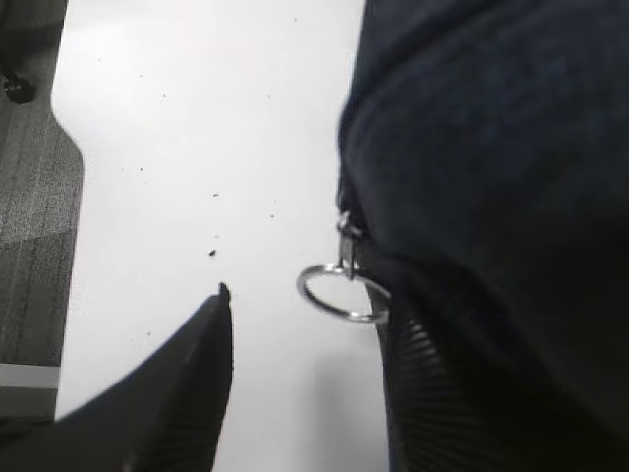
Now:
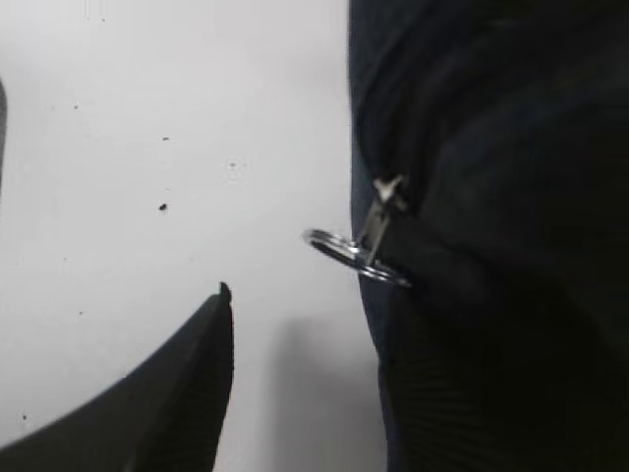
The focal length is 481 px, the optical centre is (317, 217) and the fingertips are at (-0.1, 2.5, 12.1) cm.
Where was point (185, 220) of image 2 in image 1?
[230, 264]
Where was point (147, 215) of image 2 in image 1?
[199, 260]
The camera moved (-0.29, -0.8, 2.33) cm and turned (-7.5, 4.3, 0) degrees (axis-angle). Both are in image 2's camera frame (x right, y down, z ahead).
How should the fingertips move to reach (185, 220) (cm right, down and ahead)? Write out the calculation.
Same point in image 1: (230, 264)
Lens distortion: small
Without the rotation = (230, 264) rotated by (7.5, -4.3, 0) degrees = (193, 201)
Parallax in y = 201 - 220 = -19 px
Pixels from centre = 201 - 217 = -16 px
Depth = (focal length · move down - pixels from centre · move ahead) / parallax = (481 · (-0.8) - (-16) · 2.33) / (-19) = (-384.8 - (-37.28)) / (-19) = -347.52 / (-19) = 18.3 cm
Right of the camera = (x - centre x) · depth / focal length = (185 - 317) · 18.3 / 481 = -5.0 cm
Down from the camera = (y - centre y) · depth / focal length = (220 - 217) · 18.3 / 481 = 0.1 cm
From the fingertips = (right, down, depth) - fingertips = (-5.0, 0.1, 18.3) - (-0.1, 2.5, 12.1) = (-4.9, -2.4, 6.2) cm
Would closing now pinch that exact spot? no
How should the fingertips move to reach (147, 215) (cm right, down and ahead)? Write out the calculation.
Same point in image 1: (199, 260)
Lens distortion: small
Without the rotation = (199, 260) rotated by (7.5, -4.3, 0) degrees = (160, 197)
Parallax in y = 197 - 215 = -18 px
Pixels from centre = 197 - 217 = -20 px
Depth = (focal length · move down - pixels from centre · move ahead) / parallax = (481 · (-0.8) - (-20) · 2.33) / (-18) = (-384.8 - (-46.6)) / (-18) = -338.2 / (-18) = 18.8 cm
Right of the camera = (x - centre x) · depth / focal length = (147 - 317) · 18.8 / 481 = -6.6 cm
Down from the camera = (y - centre y) · depth / focal length = (215 - 217) · 18.8 / 481 = -0.1 cm
From the fingertips = (right, down, depth) - fingertips = (-6.6, -0.1, 18.8) - (-0.1, 2.5, 12.1) = (-6.5, -2.6, 6.7) cm
Would closing now pinch that exact spot? no
